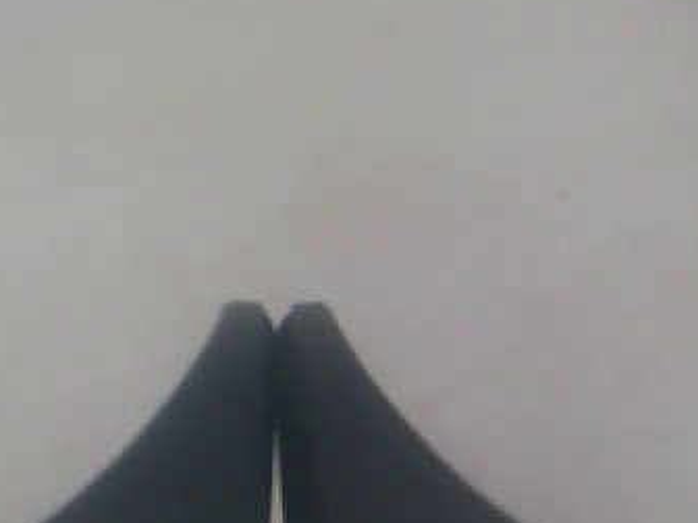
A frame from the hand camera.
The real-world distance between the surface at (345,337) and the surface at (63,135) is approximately 15.2 centimetres.
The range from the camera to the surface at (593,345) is 35.2 centimetres.
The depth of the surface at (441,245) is 37.5 centimetres.
